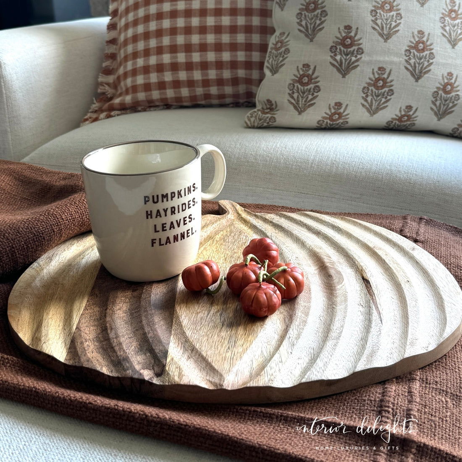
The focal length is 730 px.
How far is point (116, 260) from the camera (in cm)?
55.5
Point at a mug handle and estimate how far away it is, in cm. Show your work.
Position in the image: (218, 171)
Endpoints: (213, 145), (215, 197)
Apparent size = sqrt((215 - 213)**2 + (197 - 145)**2) = 52 px
Actual size ~ 4.3 cm
Depth = focal length * actual size / apparent size = 730 * 4.3 / 52 = 60.4 cm
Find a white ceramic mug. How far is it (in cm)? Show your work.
Position in the image: (148, 205)
Endpoints: (129, 280), (163, 141)
Apparent size = sqrt((163 - 129)**2 + (280 - 141)**2) = 143 px
Actual size ~ 10.8 cm
Depth = focal length * actual size / apparent size = 730 * 10.8 / 143 = 55.1 cm
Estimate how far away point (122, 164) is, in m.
0.589
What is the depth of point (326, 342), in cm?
48.6
